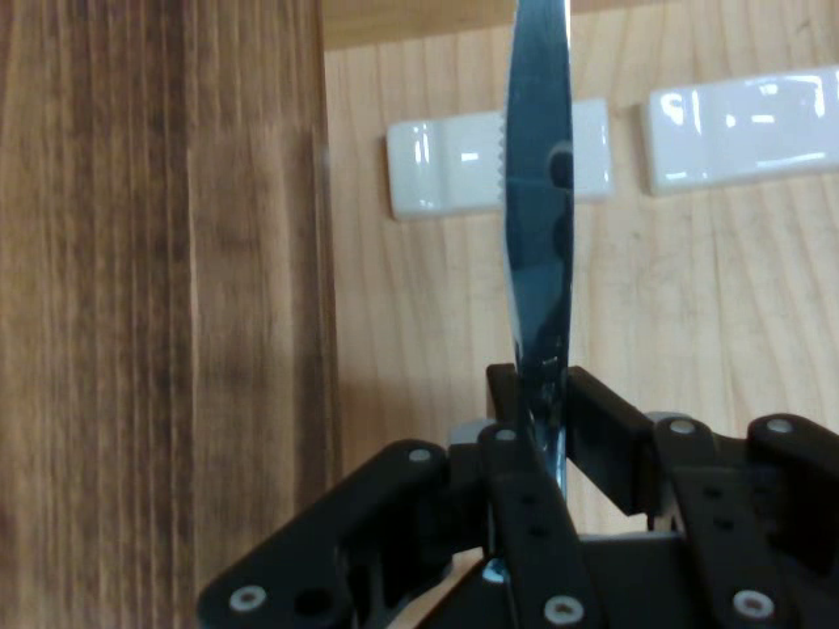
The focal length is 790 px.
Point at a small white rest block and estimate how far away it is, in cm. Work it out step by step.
Pixel: (758, 127)
Opposite edges: (737, 80), (752, 181)
Size in the image = √((752 - 737)² + (181 - 80)²) = 102 px
True size ≈ 4.5 cm
Depth = focal length · true size / size in the image = 790 · 4.5 / 102 = 34.9 cm
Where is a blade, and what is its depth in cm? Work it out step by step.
Pixel: (540, 143)
Opposite edges: (506, 243), (572, 243)
Size in the image = 572 - 506 = 66 px
True size ≈ 1.4 cm
Depth = focal length · true size / size in the image = 790 · 1.4 / 66 = 16.8 cm
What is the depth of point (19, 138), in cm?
30.6
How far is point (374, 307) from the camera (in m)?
0.384
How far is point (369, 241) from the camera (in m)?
0.387
